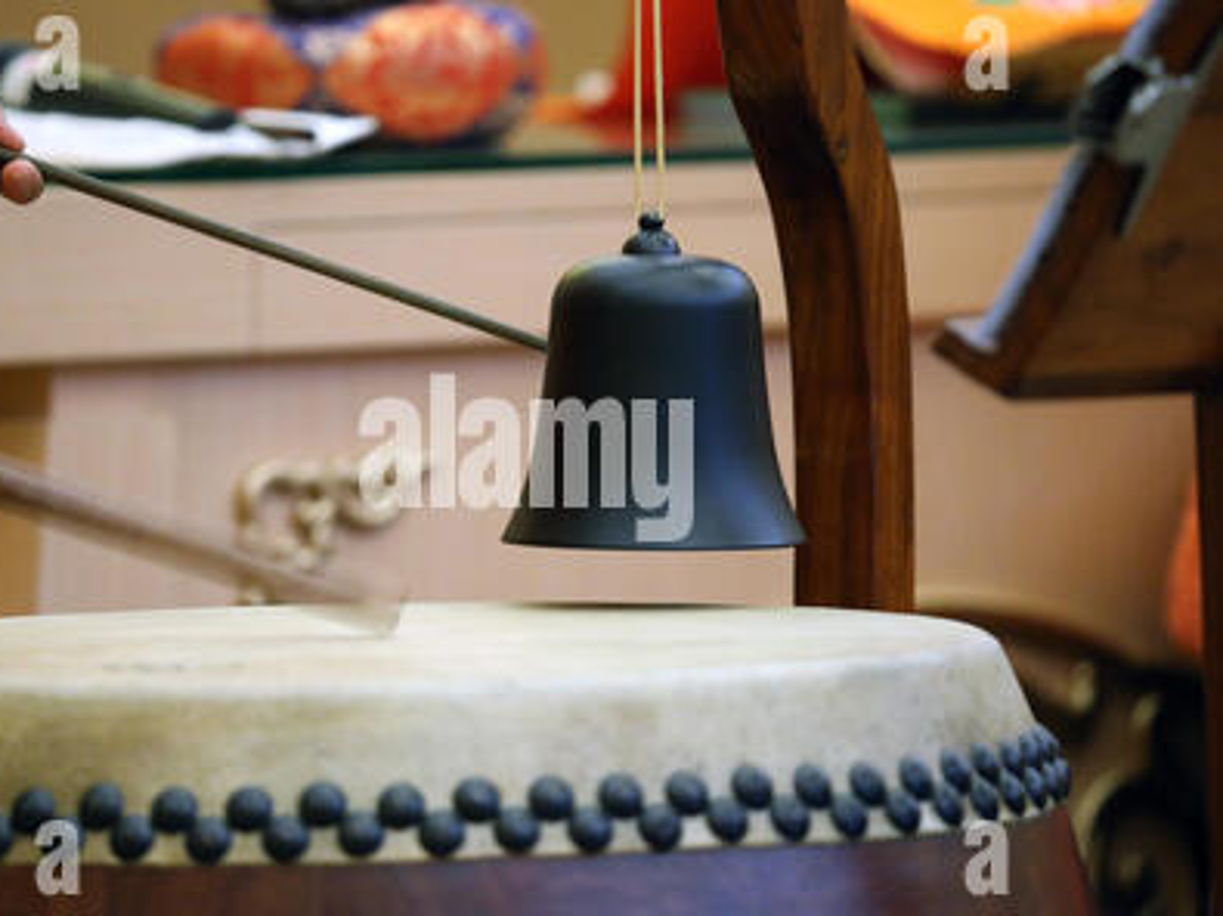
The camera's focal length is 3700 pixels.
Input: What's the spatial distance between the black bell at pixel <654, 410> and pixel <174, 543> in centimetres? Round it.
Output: 36 cm
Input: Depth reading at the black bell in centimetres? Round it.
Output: 215 cm
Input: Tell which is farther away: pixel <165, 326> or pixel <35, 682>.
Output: Pixel <165, 326>
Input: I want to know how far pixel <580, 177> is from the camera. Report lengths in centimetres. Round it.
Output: 322 cm
